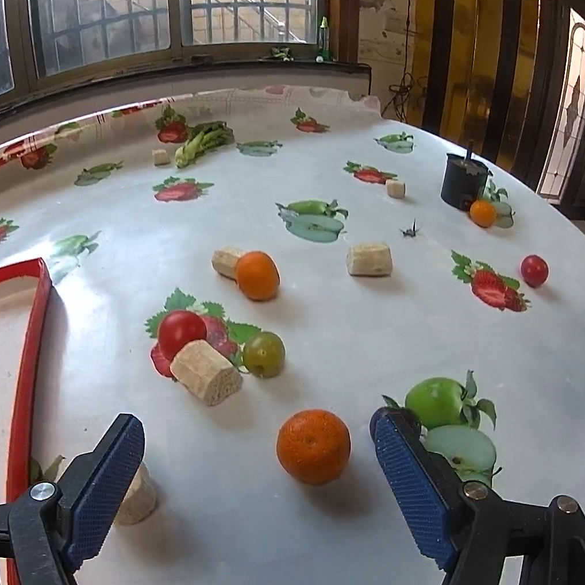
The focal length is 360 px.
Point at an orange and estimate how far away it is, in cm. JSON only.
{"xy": [312, 442], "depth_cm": 15.3}
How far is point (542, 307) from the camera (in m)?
0.258
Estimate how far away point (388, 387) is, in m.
0.208
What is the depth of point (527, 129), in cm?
152.1
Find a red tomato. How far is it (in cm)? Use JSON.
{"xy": [179, 328], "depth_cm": 21.3}
